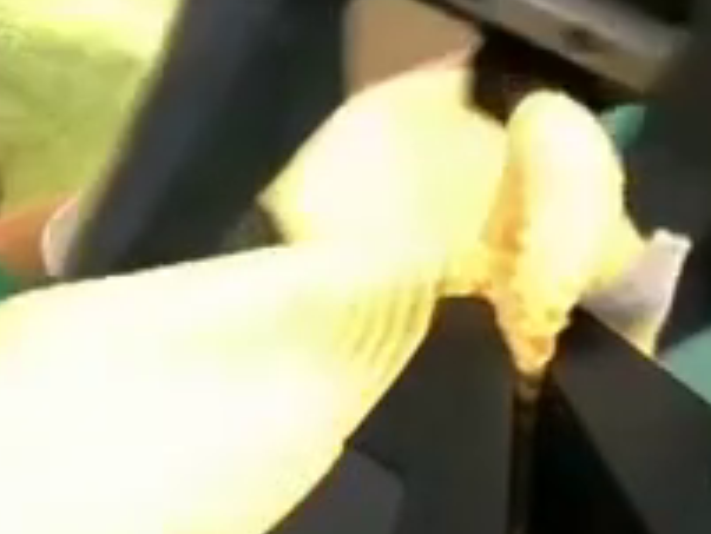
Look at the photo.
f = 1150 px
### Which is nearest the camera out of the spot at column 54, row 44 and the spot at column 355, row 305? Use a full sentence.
The nearer to the camera, of the spot at column 54, row 44 and the spot at column 355, row 305, is the spot at column 355, row 305.

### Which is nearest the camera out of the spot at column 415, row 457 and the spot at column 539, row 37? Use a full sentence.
The nearer to the camera, of the spot at column 415, row 457 and the spot at column 539, row 37, is the spot at column 415, row 457.

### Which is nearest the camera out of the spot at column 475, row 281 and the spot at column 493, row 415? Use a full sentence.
The nearer to the camera, of the spot at column 475, row 281 and the spot at column 493, row 415, is the spot at column 493, row 415.

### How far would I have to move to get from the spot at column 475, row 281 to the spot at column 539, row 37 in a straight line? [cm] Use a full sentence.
distance from the spot at column 475, row 281 to the spot at column 539, row 37 is roughly 7.4cm

